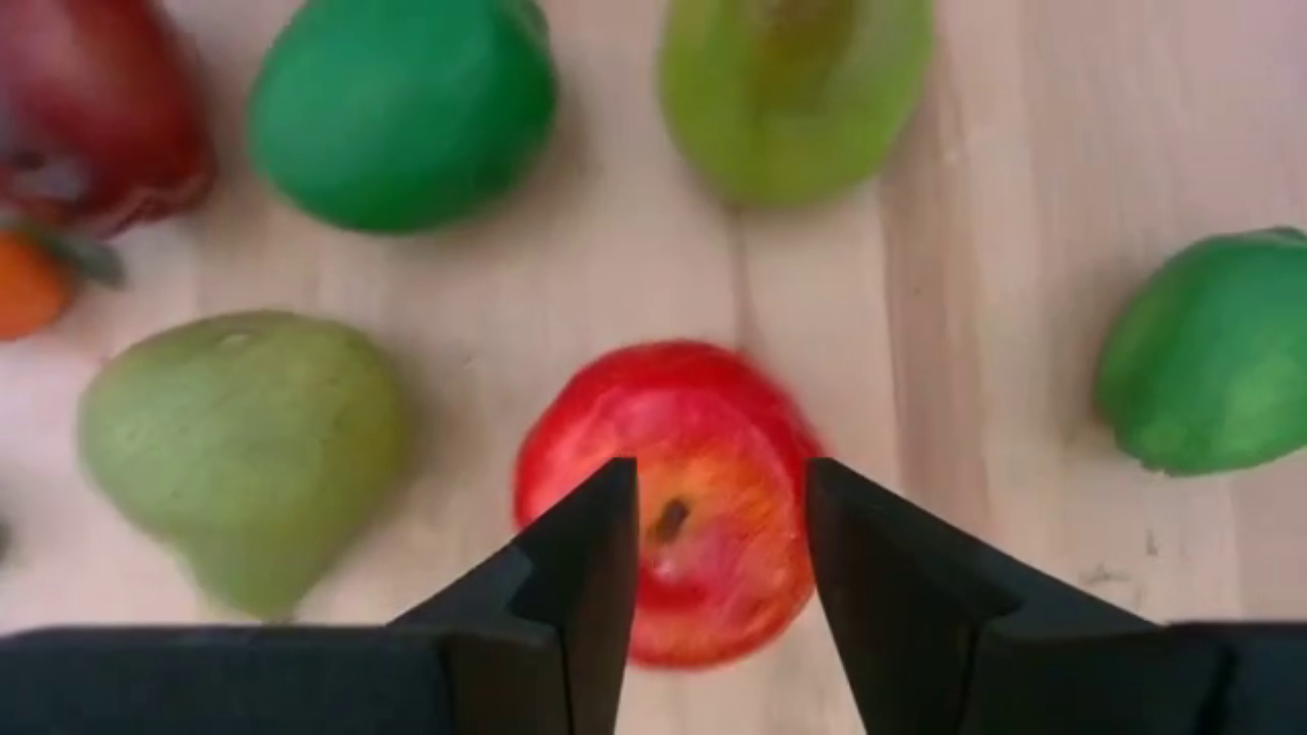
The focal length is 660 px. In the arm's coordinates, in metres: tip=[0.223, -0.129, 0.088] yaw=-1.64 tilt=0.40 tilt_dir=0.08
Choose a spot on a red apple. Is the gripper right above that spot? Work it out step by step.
Red apple: at (670, 495)
Where the gripper would land: (715, 471)
Gap right in the image ≈ -0.010 m
Gap up in the image ≈ -0.005 m
Image right, in the arm's axes = (cos(yaw), sin(yaw)) = (cos(-1.64), sin(-1.64)) = (-0.069, -0.998)
Image up, in the arm's axes = (-sin(yaw), cos(yaw)) = (0.998, -0.069)
Move = gap right * image right + gap up * image up = -0.010 * (-0.069, -0.998) + (-0.005) * (0.998, -0.069) = (-0.004, 0.010) m
Goal = tip + move = (0.223, -0.129) + (-0.004, 0.010) = (0.219, -0.119) m
Distance to move = sqrt((-0.004)^2 + 0.010^2) = 0.011 m
Lined up (within 0.02 m)? 0.011 < 0.02, so yes
